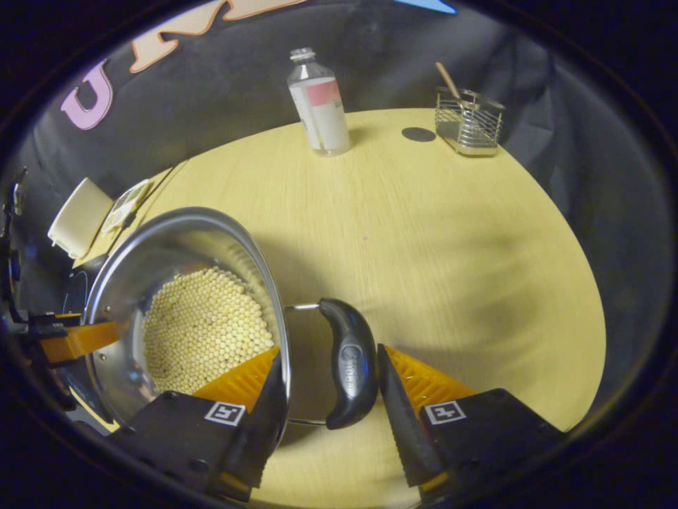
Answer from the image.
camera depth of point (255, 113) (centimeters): 36
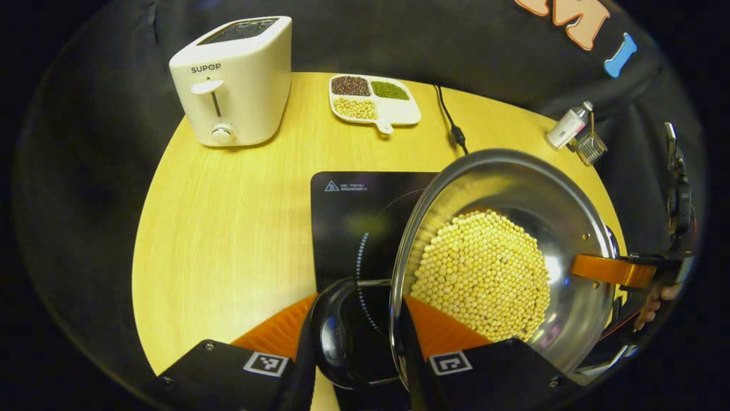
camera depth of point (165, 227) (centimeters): 20
